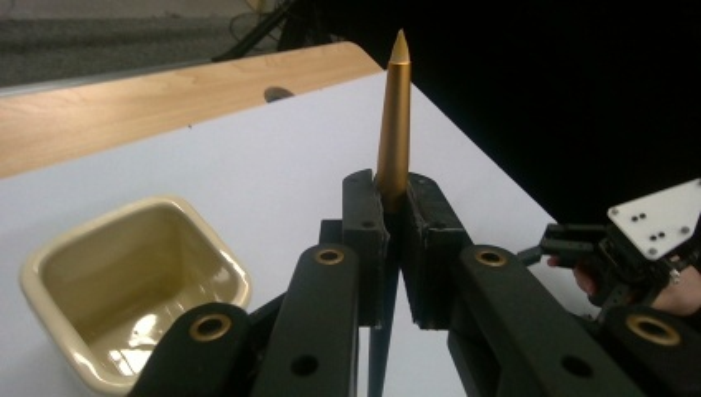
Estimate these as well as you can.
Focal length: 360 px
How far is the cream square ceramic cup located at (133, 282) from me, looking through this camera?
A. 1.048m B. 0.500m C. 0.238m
C

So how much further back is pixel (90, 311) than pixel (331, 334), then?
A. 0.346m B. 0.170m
B

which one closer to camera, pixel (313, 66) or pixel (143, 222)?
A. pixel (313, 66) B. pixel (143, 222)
B

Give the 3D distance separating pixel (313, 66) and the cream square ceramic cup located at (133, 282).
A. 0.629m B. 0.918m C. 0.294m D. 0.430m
D

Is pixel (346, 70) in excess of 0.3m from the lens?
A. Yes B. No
A

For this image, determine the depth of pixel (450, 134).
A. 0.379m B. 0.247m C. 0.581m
C

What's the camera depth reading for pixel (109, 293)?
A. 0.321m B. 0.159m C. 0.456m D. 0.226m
D

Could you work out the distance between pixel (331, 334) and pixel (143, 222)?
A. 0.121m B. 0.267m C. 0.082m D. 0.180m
D

